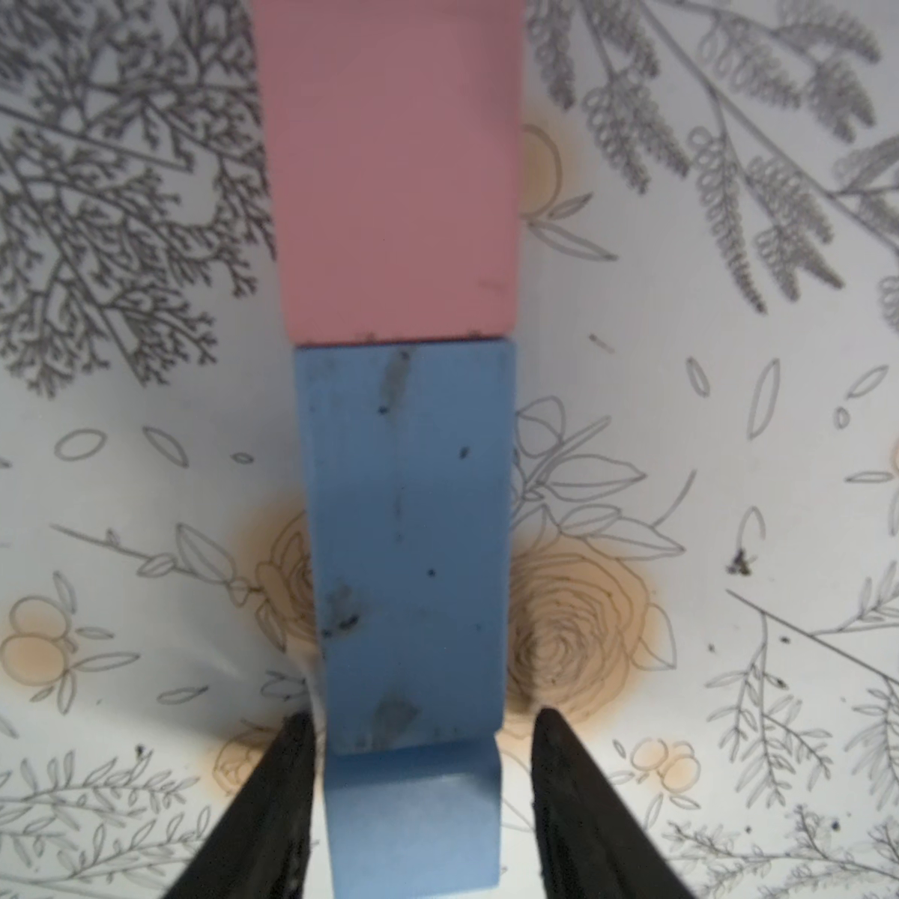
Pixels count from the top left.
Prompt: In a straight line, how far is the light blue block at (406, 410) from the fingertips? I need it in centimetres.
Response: From the fingertips, the distance to the light blue block at (406, 410) comes to 6.3 cm.

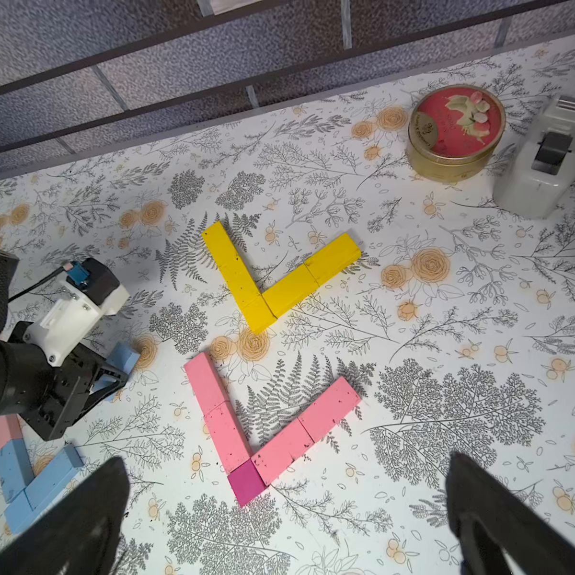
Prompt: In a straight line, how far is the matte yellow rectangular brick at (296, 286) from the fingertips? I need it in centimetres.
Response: From the fingertips, the distance to the matte yellow rectangular brick at (296, 286) comes to 28.7 cm.

